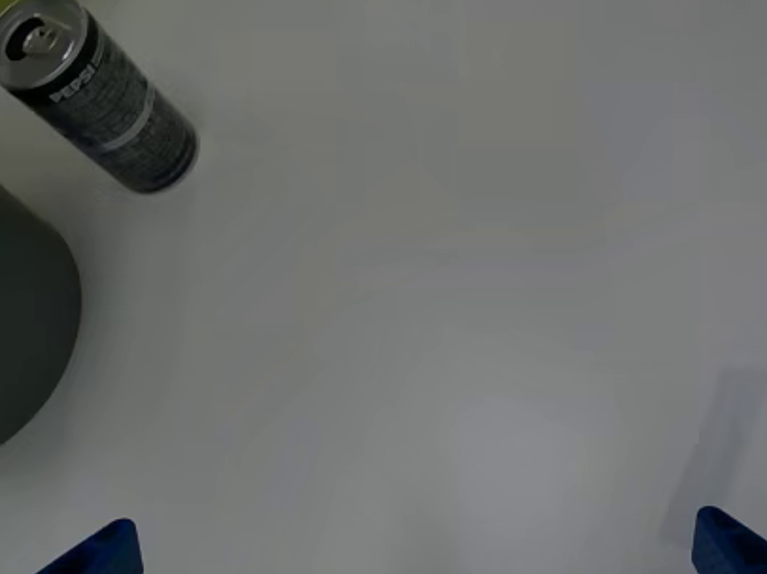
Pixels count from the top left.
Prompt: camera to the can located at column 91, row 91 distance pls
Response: Estimated at 33.9cm.

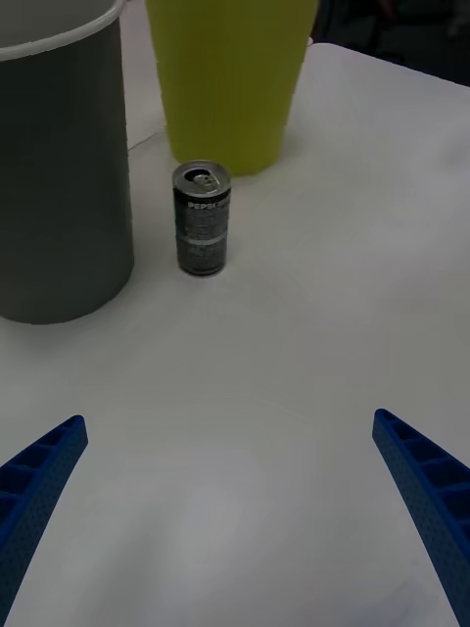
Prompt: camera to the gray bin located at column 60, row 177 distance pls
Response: Estimated at 25.0cm.

